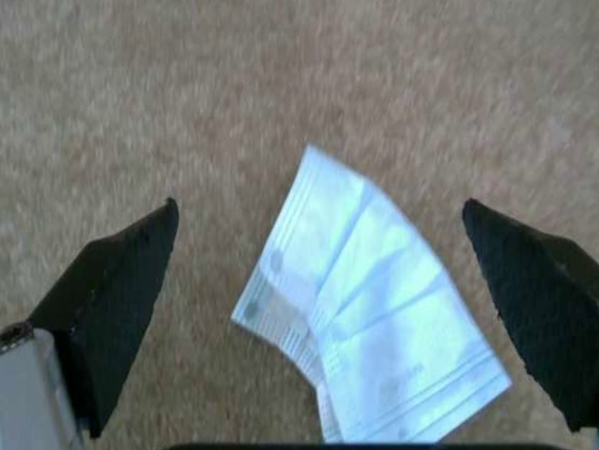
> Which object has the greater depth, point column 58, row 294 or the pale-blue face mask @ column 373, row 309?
the pale-blue face mask @ column 373, row 309
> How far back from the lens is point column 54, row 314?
approximately 0.073 metres
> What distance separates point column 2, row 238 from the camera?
approximately 0.188 metres
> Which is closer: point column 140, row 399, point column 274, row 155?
point column 140, row 399
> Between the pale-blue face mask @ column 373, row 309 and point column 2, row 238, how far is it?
approximately 0.201 metres
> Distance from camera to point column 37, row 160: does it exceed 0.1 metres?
yes
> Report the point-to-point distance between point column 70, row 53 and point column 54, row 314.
approximately 0.230 metres
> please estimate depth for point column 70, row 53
approximately 0.243 metres
